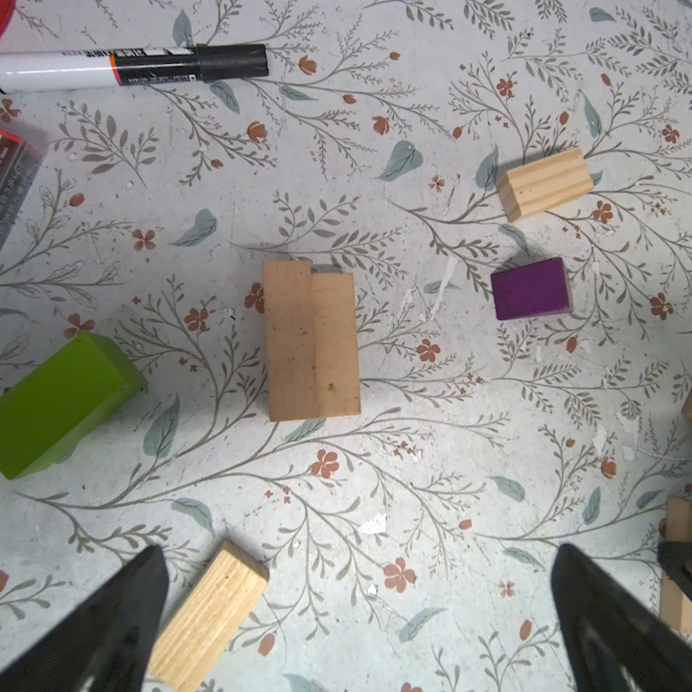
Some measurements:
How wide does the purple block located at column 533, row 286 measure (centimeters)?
2.9

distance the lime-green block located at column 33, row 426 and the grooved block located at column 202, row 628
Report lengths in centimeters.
11.9

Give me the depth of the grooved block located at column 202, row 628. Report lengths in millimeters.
190

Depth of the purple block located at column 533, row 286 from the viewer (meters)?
0.240

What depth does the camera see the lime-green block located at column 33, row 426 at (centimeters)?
17.1

